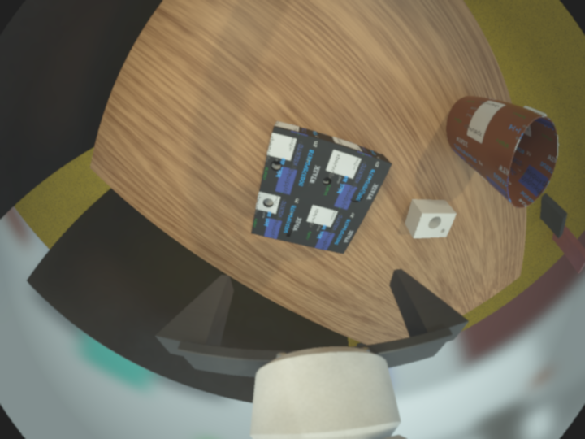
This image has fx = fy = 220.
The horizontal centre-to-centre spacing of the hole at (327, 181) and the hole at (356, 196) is 1.6 inches.
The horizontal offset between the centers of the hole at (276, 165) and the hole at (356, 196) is 3.9 inches.
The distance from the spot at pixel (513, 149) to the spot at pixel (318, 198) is 8.4 inches.
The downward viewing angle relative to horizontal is 53 deg.
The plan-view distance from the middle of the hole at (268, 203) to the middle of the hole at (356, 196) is 4.1 inches.
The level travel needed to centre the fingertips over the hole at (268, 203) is 2.1 inches.
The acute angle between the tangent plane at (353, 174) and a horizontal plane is 0 deg.
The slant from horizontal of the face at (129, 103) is 0 deg.
